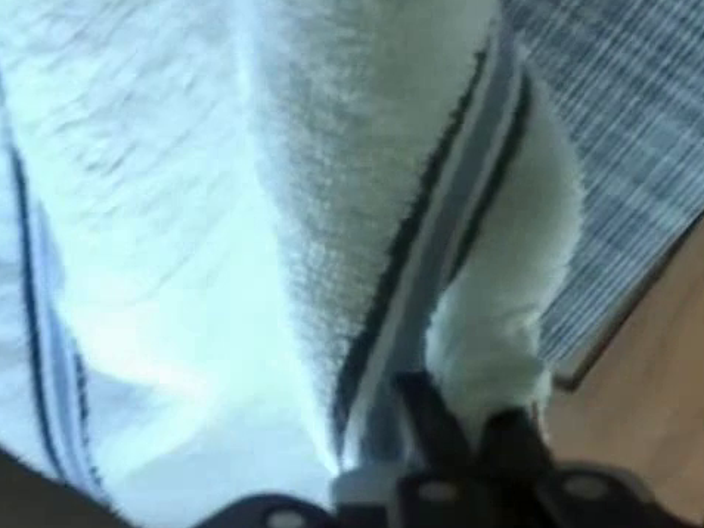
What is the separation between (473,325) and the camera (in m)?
0.175

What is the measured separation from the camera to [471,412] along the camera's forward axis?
0.500 feet

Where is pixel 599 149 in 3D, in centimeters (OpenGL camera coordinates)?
(6.5, 3.0, -29.5)

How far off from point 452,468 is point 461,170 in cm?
5.8

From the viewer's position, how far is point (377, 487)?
5.52 inches

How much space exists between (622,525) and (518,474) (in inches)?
0.71

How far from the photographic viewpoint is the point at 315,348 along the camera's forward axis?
0.179 meters

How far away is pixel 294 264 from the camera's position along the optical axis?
18.0cm

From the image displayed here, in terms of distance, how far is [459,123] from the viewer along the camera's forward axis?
0.574 feet

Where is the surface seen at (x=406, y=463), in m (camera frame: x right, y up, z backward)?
(0.007, -0.027, -0.145)

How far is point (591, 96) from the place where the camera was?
0.287 m

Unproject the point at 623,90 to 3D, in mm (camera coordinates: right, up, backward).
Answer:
(69, 44, -287)

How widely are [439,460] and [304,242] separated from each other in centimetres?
5.3

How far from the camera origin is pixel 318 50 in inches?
6.87

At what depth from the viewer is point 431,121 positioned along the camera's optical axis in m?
0.175
